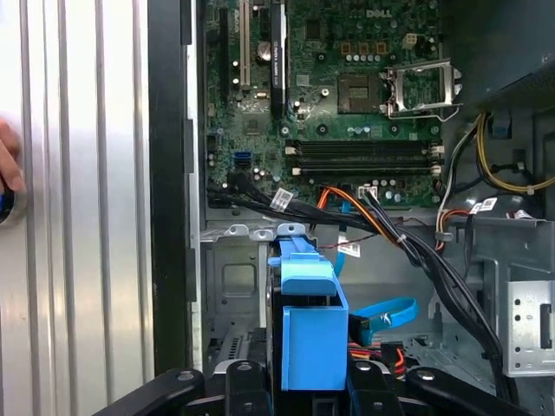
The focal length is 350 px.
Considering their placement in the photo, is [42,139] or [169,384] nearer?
[169,384]

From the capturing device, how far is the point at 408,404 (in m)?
0.104

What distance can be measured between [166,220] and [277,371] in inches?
4.51

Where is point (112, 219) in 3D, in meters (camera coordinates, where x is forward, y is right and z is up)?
(0.371, -0.177, -0.008)

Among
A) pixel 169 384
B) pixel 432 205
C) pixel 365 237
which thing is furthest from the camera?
pixel 432 205

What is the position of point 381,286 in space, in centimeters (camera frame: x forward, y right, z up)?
(37.7, 11.6, -8.2)

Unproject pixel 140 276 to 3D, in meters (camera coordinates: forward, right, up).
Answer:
(0.372, -0.147, -0.070)

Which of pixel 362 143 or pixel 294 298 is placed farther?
pixel 362 143

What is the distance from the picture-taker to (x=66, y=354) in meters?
0.370

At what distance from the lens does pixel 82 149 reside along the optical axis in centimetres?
36.9

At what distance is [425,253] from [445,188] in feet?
0.320

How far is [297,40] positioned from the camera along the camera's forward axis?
354 mm

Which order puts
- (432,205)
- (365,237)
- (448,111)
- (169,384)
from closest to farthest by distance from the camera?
(169,384), (365,237), (448,111), (432,205)

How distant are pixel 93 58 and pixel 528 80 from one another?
0.409 m

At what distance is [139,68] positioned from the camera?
37.0 centimetres

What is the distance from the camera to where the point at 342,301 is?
0.112 metres

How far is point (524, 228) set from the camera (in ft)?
0.799

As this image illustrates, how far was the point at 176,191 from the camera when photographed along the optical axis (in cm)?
19.7

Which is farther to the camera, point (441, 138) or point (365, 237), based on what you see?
point (441, 138)

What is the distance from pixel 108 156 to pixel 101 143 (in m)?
0.016

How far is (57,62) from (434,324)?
19.72 inches

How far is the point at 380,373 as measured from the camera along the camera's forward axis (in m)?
0.107

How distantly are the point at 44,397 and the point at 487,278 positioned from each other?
49.3 centimetres
